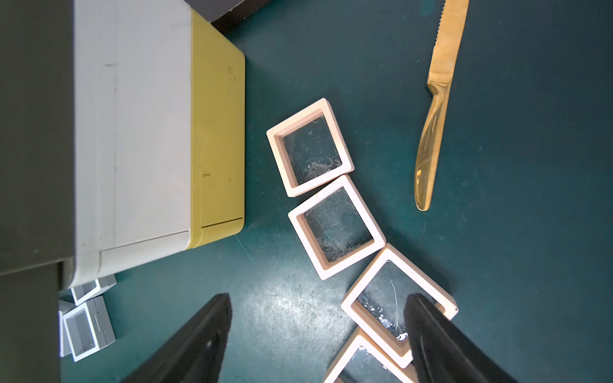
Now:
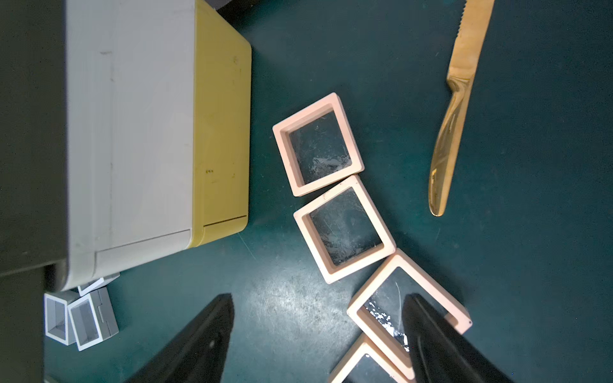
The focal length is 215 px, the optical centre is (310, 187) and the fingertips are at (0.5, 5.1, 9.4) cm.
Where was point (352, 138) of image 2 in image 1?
[342, 140]
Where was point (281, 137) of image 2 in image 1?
[275, 141]
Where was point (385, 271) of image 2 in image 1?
[376, 265]
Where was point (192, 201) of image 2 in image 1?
[190, 203]
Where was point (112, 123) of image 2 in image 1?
[115, 129]
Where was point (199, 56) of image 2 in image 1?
[195, 66]
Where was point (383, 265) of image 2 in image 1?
[374, 260]
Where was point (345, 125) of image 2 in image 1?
[335, 128]
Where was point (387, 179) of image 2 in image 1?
[375, 178]
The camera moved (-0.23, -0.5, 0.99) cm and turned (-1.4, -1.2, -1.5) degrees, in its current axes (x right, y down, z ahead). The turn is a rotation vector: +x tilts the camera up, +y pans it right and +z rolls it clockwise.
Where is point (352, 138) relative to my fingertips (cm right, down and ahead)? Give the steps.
In image 1: (342, 140)
Lens distortion: small
Without the rotation = (342, 140) rotated by (1.4, 1.2, 1.5) degrees = (348, 135)
Shift in x = 348 - 352 = -4 px, too small to triangulate
Depth by eye ≈ 19.2 cm
Right of the camera ≈ 3.7 cm
Down from the camera ≈ -4.0 cm
Offset = (right, down, depth) - fingertips = (3.7, -4.0, 19.2) - (0.5, 5.1, 9.4) = (3.2, -9.1, 9.8) cm
Would the fingertips close on that exact spot? no
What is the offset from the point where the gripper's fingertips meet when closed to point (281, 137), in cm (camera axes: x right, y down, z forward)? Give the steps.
In image 1: (275, 141)
Lens distortion: small
Without the rotation = (275, 141) rotated by (1.4, 1.2, 1.5) degrees = (281, 135)
Shift in y = 135 - 137 = -2 px, too small to triangulate
Depth by eye ≈ 20.9 cm
Right of the camera ≈ -2.8 cm
Down from the camera ≈ -4.6 cm
Offset = (right, down, depth) - fingertips = (-2.8, -4.6, 20.9) - (0.5, 5.1, 9.4) = (-3.3, -9.7, 11.5) cm
Would the fingertips close on that exact spot? no
